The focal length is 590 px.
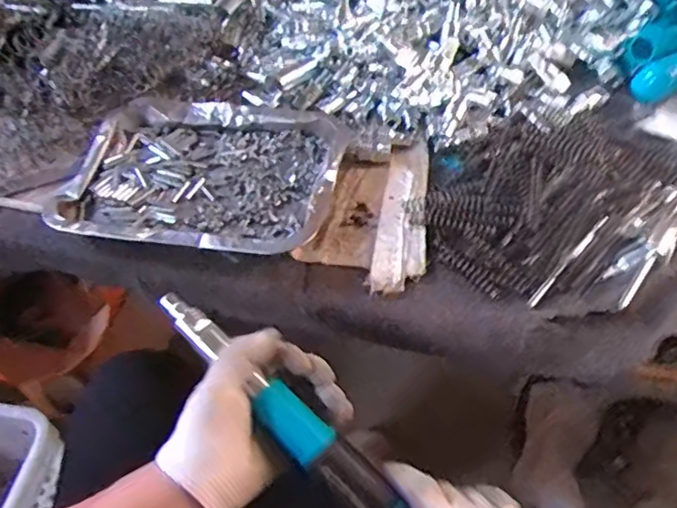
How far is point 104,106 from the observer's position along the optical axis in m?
0.652

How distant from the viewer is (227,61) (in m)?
0.677

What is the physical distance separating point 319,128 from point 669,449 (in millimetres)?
675

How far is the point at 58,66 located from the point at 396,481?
54.2 centimetres

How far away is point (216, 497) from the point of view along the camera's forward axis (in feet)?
1.248

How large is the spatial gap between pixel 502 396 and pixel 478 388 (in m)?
0.044

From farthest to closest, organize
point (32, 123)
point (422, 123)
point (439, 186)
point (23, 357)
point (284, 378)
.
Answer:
1. point (23, 357)
2. point (32, 123)
3. point (422, 123)
4. point (439, 186)
5. point (284, 378)

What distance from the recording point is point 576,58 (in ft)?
2.135

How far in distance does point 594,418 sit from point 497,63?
1.807 ft

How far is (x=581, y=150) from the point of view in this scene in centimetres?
54.3

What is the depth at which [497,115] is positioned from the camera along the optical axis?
598 mm

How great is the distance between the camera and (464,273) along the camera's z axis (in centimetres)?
49.2

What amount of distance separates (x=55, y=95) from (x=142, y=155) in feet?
0.463

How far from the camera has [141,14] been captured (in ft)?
2.263

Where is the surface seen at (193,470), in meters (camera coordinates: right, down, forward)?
(-0.092, 0.137, 0.374)

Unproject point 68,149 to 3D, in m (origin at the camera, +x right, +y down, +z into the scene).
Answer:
(-0.287, -0.111, 0.632)

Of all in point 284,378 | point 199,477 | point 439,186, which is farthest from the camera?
point 439,186

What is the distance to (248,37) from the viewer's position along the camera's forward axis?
2.343ft

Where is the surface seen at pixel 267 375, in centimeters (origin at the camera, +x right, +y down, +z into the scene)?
(-5.3, 9.0, 43.9)

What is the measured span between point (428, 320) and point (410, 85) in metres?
0.259

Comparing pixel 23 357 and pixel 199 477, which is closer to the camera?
pixel 199 477

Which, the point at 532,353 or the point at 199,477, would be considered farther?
the point at 532,353

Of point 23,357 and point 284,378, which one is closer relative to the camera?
point 284,378
